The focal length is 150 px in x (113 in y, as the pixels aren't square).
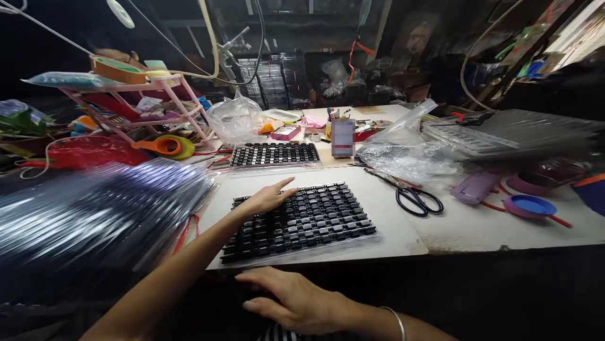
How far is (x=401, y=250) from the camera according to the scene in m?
0.291

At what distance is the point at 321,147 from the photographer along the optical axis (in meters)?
0.663

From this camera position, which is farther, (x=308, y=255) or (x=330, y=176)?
(x=330, y=176)

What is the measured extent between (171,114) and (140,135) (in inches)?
11.55

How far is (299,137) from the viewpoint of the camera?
73.2 centimetres

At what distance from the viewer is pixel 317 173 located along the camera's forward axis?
49.7cm

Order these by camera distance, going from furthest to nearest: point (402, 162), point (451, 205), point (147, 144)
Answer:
1. point (147, 144)
2. point (402, 162)
3. point (451, 205)

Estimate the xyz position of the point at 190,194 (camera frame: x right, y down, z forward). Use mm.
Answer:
(-300, 85, 373)

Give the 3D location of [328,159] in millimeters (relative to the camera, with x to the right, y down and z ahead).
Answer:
(74, -48, 556)

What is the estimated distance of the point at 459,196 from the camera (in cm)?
38.8

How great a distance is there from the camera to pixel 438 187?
43.5cm

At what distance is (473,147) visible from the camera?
41.4 centimetres

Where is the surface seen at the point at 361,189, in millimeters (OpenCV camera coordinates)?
(155, 78, 434)

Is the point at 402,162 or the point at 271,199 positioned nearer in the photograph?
the point at 271,199

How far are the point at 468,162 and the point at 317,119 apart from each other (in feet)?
2.157

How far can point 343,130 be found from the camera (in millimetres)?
504

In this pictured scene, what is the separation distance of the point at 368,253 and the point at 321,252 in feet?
0.300

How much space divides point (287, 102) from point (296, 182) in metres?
2.545

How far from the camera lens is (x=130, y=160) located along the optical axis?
0.574m

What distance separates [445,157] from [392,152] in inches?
6.21

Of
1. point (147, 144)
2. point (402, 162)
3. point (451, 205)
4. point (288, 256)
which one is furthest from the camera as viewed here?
point (147, 144)

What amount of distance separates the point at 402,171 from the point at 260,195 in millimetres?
417

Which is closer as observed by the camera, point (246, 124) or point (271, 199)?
point (271, 199)
